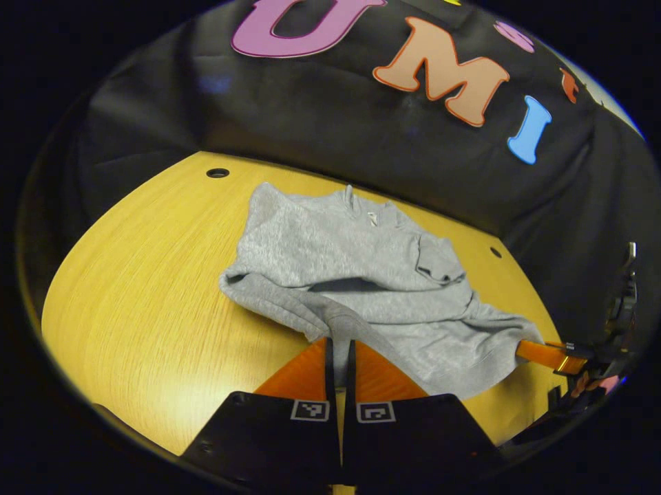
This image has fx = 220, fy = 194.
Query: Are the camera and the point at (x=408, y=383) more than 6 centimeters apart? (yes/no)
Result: Yes
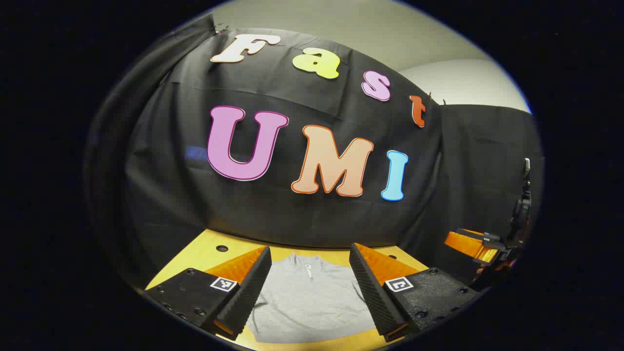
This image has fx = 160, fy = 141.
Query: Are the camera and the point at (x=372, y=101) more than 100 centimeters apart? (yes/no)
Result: No
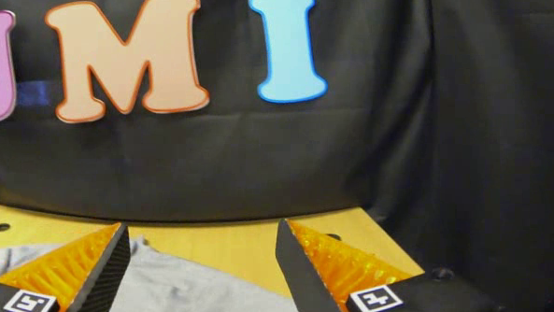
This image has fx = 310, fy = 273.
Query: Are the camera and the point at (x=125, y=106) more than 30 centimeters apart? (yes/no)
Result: Yes
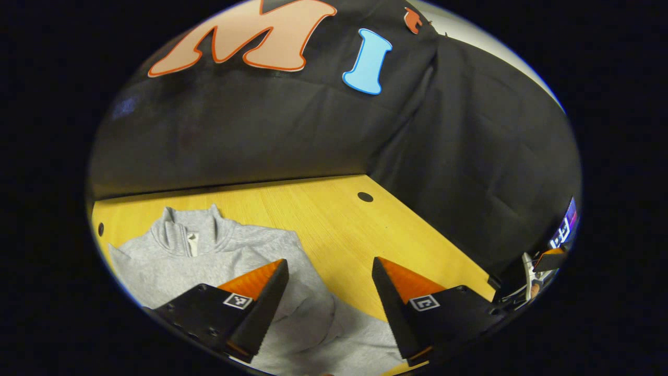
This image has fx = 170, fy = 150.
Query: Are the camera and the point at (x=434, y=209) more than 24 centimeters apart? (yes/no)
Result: Yes
